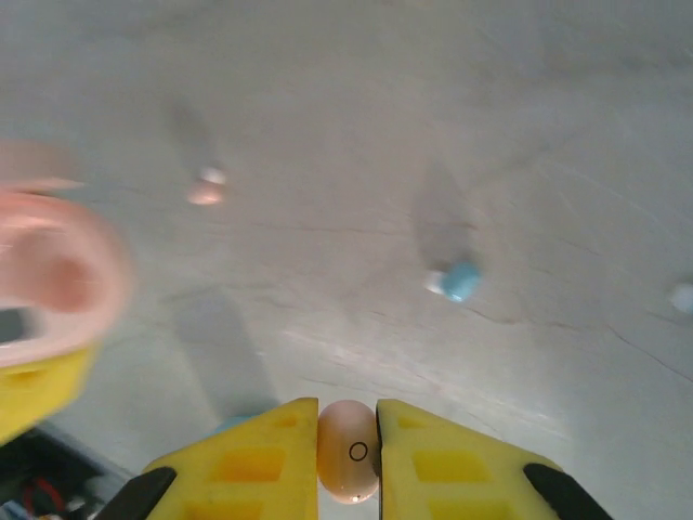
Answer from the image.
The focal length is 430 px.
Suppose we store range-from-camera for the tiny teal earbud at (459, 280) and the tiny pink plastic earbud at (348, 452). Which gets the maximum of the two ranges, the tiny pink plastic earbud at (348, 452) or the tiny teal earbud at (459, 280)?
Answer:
the tiny teal earbud
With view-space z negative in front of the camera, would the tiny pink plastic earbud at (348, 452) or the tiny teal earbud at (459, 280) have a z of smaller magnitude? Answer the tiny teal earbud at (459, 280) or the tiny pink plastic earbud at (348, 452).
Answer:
the tiny pink plastic earbud
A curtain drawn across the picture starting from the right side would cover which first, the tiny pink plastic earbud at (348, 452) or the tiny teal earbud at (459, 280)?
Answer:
the tiny teal earbud
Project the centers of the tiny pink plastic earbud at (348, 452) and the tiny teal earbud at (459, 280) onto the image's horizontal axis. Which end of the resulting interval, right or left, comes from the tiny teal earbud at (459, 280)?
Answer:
right
